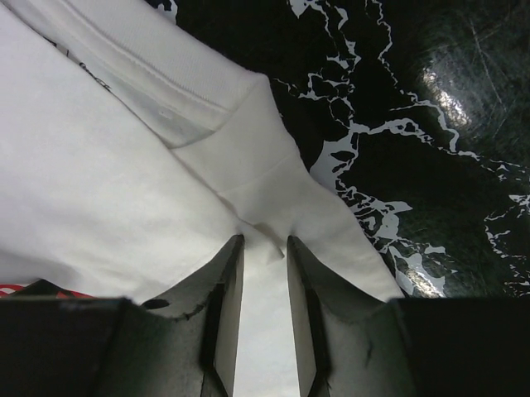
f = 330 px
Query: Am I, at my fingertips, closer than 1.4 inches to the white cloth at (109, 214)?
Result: No.
